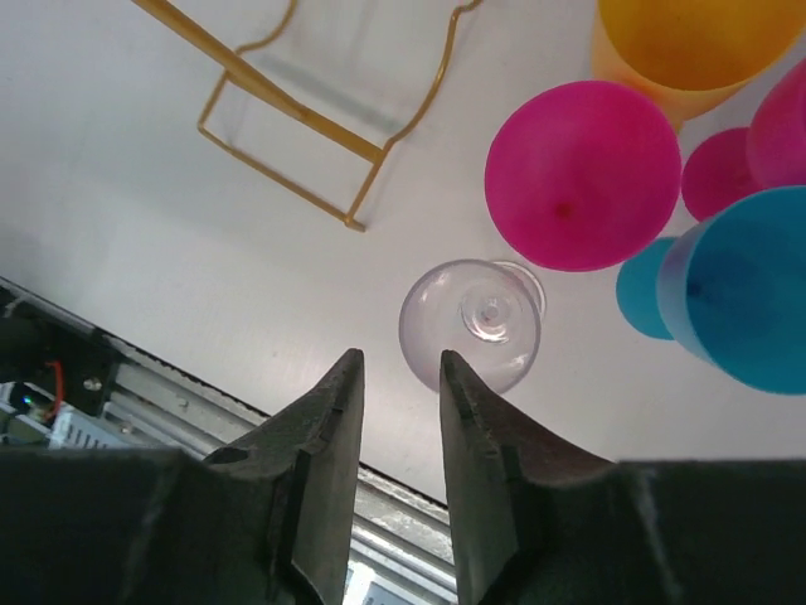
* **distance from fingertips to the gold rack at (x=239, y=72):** 23 cm
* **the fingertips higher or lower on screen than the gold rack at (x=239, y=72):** lower
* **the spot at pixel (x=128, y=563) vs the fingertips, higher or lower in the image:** lower
